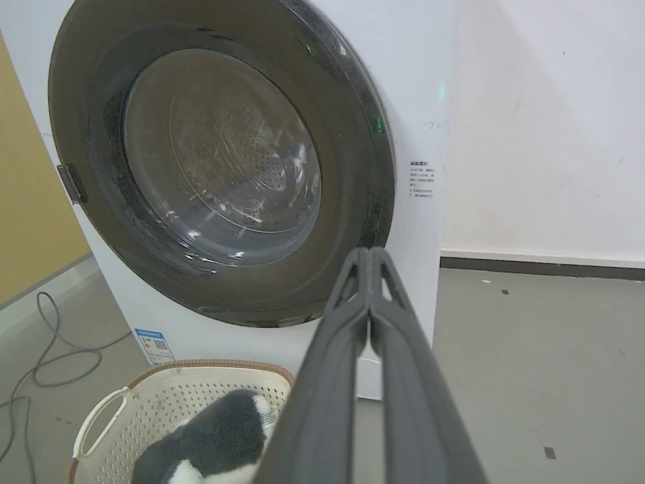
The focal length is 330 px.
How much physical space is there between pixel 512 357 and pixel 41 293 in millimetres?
1367

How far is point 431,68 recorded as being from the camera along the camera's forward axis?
334 mm

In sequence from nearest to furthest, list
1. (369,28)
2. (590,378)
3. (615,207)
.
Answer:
(369,28) → (590,378) → (615,207)

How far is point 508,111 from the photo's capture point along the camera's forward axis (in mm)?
756

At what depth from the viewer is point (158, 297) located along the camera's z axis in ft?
2.143

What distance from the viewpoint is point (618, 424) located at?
0.533 meters

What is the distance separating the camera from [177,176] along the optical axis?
55.4 cm

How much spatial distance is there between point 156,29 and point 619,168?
1.000 meters

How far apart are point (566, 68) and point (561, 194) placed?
12.35 inches

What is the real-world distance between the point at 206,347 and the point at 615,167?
104.8 centimetres

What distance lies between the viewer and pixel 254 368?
58.7 cm

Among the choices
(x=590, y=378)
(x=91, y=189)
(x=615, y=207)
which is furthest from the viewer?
(x=615, y=207)

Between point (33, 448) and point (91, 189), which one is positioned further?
point (33, 448)

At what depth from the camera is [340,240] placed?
428 mm

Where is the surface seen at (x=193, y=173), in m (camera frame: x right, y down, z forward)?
(-0.202, -0.108, 0.548)

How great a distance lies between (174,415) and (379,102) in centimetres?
64.6

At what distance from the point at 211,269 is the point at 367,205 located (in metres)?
0.294

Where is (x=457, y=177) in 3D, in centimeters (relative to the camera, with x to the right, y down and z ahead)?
(37.2, -17.7, 86.9)

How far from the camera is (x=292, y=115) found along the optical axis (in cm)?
43.1

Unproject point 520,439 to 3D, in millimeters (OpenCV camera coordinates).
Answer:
(356, 360, 550)

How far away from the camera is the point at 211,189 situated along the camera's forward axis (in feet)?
1.828

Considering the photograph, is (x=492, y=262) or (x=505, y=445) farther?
(x=492, y=262)
